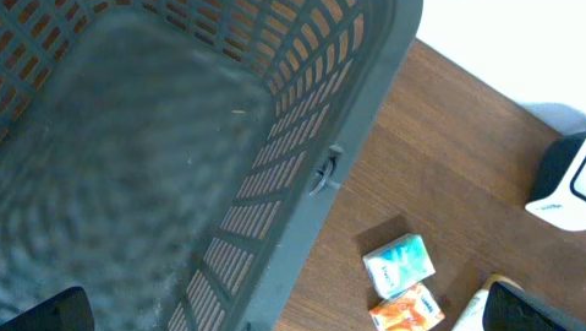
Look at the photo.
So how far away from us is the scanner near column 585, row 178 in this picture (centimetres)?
approx. 51.3 centimetres
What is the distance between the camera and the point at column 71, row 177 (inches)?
approx. 16.2 inches
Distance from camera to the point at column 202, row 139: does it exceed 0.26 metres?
yes
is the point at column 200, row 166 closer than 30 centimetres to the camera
no
